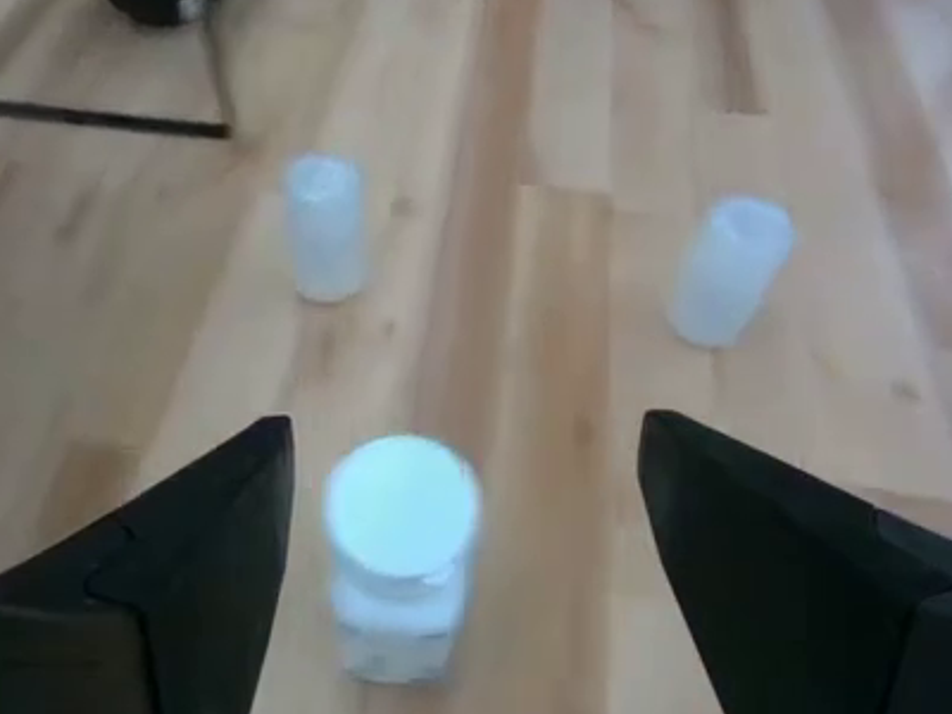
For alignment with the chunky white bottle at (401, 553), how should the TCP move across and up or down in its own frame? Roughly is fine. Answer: 9 mm to the left, 64 mm down
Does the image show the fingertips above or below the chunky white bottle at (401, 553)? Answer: above
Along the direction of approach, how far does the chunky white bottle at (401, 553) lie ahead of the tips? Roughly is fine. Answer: 61 mm
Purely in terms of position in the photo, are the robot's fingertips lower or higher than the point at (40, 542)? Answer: higher
